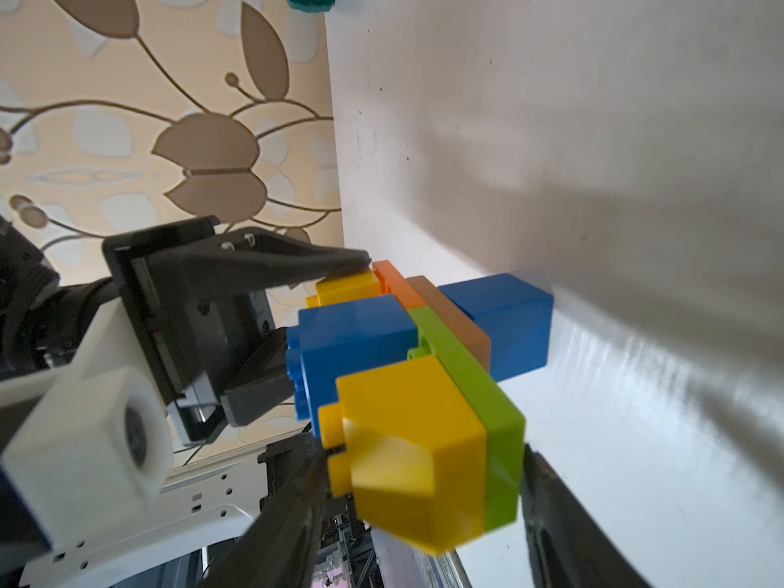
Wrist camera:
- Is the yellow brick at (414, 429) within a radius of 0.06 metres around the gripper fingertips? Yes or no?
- Yes.
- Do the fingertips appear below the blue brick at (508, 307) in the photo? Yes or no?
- Yes.
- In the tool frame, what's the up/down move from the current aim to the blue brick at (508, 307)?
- Up by 0.026 metres.
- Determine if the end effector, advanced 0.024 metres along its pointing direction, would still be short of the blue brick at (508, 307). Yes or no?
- Yes.
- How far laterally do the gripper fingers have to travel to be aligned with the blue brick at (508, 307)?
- Right by 0.036 metres.
